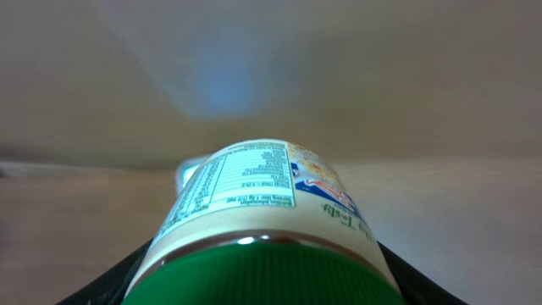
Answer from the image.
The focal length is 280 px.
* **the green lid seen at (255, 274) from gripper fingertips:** 43 millimeters
